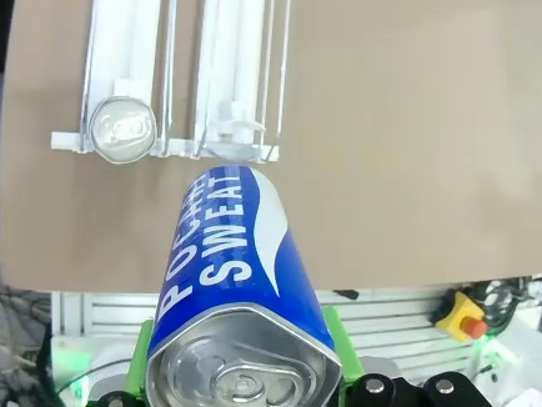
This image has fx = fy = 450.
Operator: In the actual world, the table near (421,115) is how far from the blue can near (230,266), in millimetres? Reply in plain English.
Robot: Around 525 millimetres, point to point.
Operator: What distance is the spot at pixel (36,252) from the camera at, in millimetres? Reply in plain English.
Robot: Depth: 438 millimetres.
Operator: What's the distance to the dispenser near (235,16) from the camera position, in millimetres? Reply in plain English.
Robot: About 467 millimetres from the camera.
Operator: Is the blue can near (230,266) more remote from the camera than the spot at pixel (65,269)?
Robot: No.
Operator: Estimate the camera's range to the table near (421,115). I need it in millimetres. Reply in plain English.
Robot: The camera is 583 millimetres from the table near (421,115).
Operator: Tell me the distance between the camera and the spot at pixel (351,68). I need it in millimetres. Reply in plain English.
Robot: About 533 millimetres.
